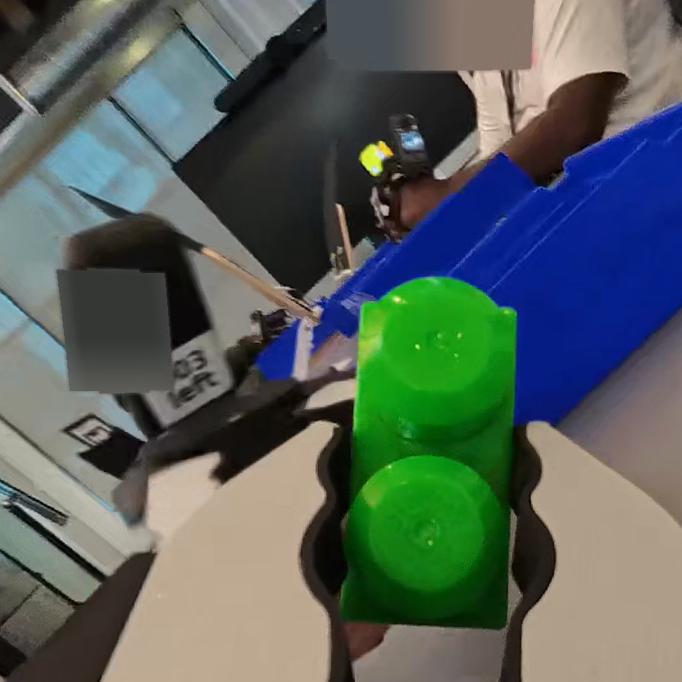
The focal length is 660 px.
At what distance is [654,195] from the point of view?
16.51 inches

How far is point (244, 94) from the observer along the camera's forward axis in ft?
13.173

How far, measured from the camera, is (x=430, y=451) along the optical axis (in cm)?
11.6

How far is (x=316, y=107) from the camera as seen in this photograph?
13.510ft

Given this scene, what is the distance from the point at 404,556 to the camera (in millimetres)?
100

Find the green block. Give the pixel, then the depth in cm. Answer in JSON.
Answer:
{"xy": [432, 463], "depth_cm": 10.6}

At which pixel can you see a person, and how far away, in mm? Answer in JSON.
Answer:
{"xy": [606, 11], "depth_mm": 1180}
